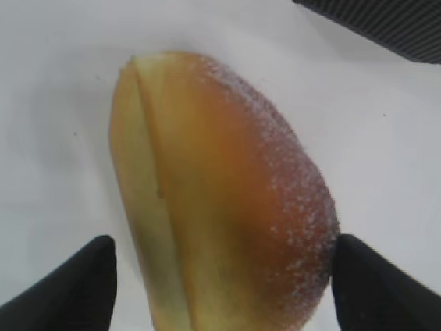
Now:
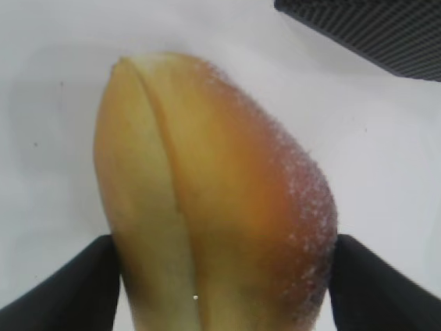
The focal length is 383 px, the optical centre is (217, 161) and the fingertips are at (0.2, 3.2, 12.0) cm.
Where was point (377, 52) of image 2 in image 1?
[392, 39]
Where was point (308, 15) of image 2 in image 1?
[324, 5]
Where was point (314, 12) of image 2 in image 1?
[329, 3]
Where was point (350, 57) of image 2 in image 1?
[366, 44]
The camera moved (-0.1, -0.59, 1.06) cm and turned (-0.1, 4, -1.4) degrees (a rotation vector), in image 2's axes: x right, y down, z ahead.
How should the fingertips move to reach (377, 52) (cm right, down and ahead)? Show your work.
In image 1: (392, 39)
Lens distortion: small
Corrected for the turn = (392, 39) rotated by (0.1, -4, 1.4) degrees = (364, 46)
Shift in x = 364 - 377 = -13 px
Pixels from centre = 364 - 217 = 147 px
Depth = (focal length * move right - pixels from centre * move ahead) / shift = (383 * (-0.1) - 147 * 1.06) / (-13) = (-38.3 - 155.82) / (-13) = -194.12 / (-13) = 14.9 cm
Right of the camera = (x - centre x) * depth / focal length = (377 - 217) * 14.9 / 383 = 6.2 cm
Down from the camera = (y - centre y) * depth / focal length = (52 - 161) * 14.9 / 383 = -4.2 cm
Offset = (right, down, depth) - fingertips = (6.2, -4.2, 14.9) - (0.2, 3.2, 12.0) = (6.0, -7.4, 2.9) cm
If I closed now, would that point be between the fingertips? no
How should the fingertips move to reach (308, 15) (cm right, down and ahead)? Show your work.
In image 1: (324, 5)
Lens distortion: small
Corrected for the turn = (324, 5) rotated by (0.1, -4, 1.4) degrees = (299, 9)
Shift in x = 299 - 308 = -9 px, too small to triangulate
Estimated depth: about 13.6 cm
Right of the camera = (x - centre x) * depth / focal length = (308 - 217) * 13.6 / 383 = 3.2 cm
Down from the camera = (y - centre y) * depth / focal length = (15 - 161) * 13.6 / 383 = -5.2 cm
Offset = (right, down, depth) - fingertips = (3.2, -5.2, 13.6) - (0.2, 3.2, 12.0) = (3.0, -8.4, 1.6) cm
If I closed now, would that point be between the fingertips? no
